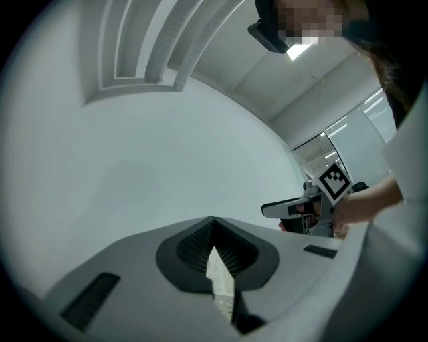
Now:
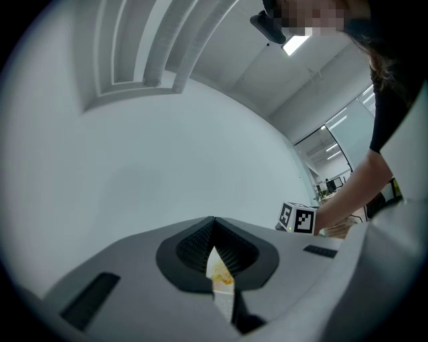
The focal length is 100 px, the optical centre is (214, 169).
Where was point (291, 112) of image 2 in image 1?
[292, 117]
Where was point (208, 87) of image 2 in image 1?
[210, 87]
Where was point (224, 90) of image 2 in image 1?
[226, 91]
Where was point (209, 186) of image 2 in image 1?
[201, 184]
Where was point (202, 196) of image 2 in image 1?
[193, 193]
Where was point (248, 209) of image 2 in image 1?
[239, 210]
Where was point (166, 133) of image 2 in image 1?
[163, 130]
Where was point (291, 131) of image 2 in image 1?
[291, 136]
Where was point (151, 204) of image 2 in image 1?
[141, 196]
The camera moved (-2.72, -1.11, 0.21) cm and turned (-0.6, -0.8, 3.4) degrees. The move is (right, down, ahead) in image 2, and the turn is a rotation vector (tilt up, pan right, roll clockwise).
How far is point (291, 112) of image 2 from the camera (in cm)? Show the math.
Same point in image 1: (292, 117)
Lens distortion: too large to triangulate
Depth ~ 212.5 cm
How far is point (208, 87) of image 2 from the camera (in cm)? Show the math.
Same point in image 1: (210, 87)
Lens distortion: too large to triangulate
Depth ~ 109.8 cm
